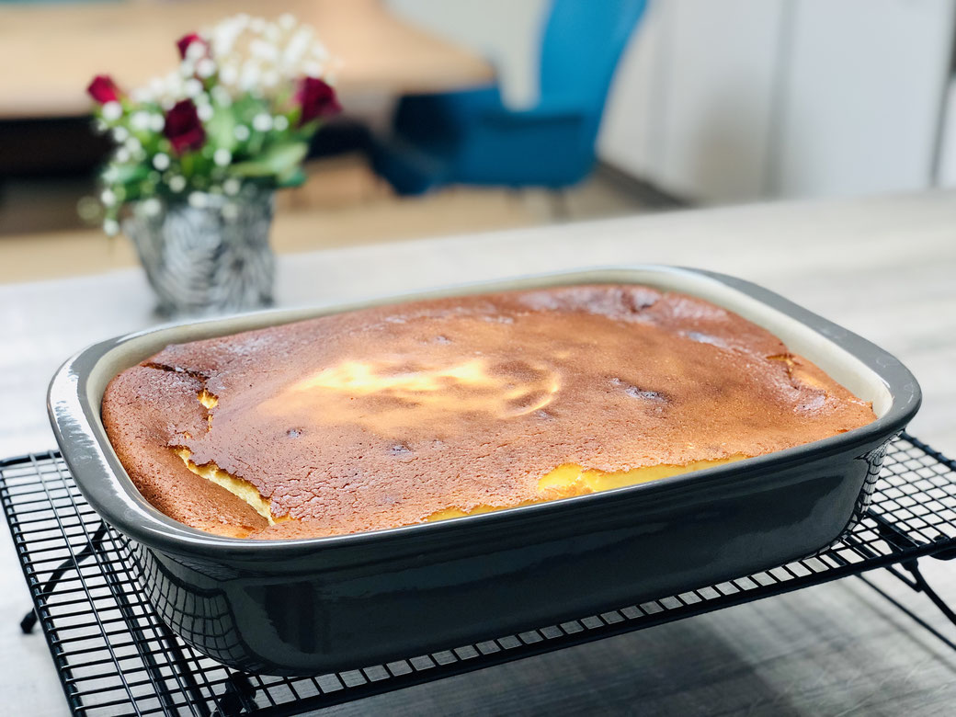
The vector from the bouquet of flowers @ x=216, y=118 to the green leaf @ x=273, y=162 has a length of 5.0 centimeters.
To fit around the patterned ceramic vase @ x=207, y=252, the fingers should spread 10.4 centimeters.
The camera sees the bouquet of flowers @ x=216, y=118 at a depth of 111.0 centimeters.
